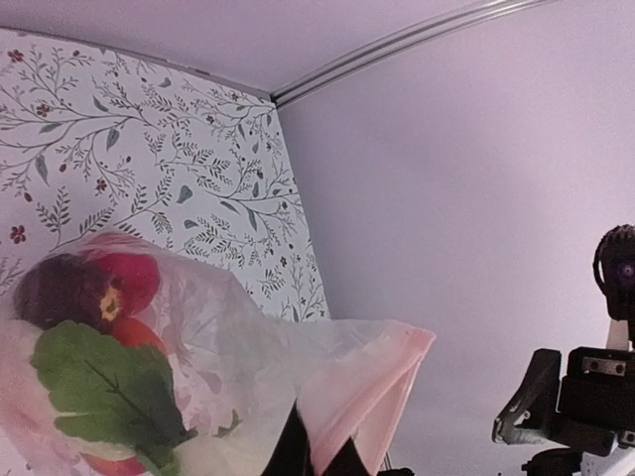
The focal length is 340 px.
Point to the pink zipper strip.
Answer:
(382, 387)

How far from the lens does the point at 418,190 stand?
1.958 feet

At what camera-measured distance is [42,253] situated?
9.38 inches

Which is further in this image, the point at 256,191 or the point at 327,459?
the point at 256,191

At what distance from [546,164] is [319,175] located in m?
0.44

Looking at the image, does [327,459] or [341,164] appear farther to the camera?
[341,164]

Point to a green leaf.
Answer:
(104, 392)

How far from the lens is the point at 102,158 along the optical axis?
0.31 m

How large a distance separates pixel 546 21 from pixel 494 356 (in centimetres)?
64.2

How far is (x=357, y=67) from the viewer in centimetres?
60.7

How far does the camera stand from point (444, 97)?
0.55 m

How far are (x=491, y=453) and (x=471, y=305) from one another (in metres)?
0.36

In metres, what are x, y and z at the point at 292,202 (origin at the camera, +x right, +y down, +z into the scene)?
(-0.041, -0.057, 0.622)

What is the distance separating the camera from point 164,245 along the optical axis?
365mm

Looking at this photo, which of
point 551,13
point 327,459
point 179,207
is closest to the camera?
point 327,459

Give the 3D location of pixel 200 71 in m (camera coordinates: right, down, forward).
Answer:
(-0.187, -0.267, 0.493)

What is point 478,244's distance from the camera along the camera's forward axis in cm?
55.6

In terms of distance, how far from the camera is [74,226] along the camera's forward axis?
27.3 cm

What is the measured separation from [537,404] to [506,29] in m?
0.61
